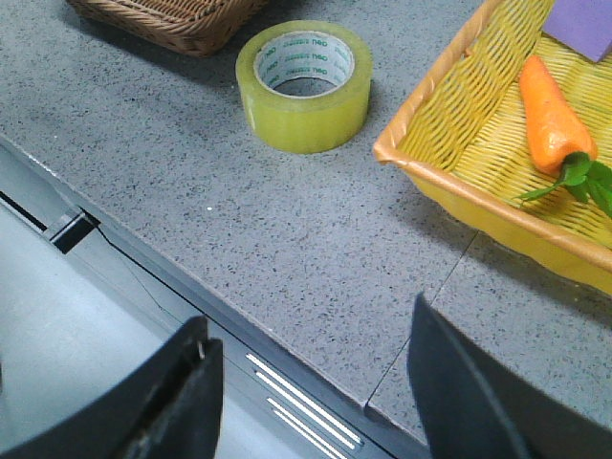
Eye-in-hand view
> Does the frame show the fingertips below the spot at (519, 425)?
No.
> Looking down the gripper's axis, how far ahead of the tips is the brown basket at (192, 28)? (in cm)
About 31.8 centimetres.
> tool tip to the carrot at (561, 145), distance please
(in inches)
About 11.1 inches.
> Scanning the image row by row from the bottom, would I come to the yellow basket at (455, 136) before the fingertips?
No.
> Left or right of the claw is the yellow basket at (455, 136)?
Right.
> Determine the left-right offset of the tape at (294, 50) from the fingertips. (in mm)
14 millimetres left.
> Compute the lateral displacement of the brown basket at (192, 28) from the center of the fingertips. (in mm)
95 millimetres left.
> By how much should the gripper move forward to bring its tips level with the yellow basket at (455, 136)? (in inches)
About 10.0 inches.
